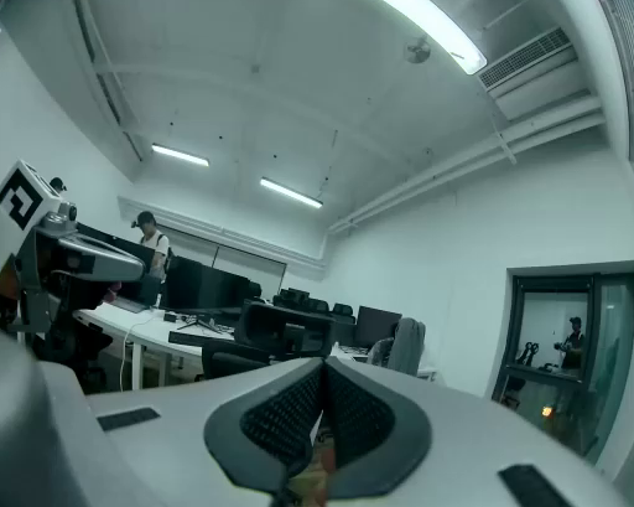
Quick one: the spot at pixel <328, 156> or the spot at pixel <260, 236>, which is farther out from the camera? Farther: the spot at pixel <260, 236>
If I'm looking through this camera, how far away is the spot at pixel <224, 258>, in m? That's 4.47 m.
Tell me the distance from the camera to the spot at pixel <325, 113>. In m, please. About 2.20 m.
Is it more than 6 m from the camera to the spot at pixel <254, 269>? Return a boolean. false
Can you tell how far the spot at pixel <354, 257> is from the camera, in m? 3.90 m, roughly.
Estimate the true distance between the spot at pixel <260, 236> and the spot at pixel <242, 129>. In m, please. Around 2.33 m, point to point.
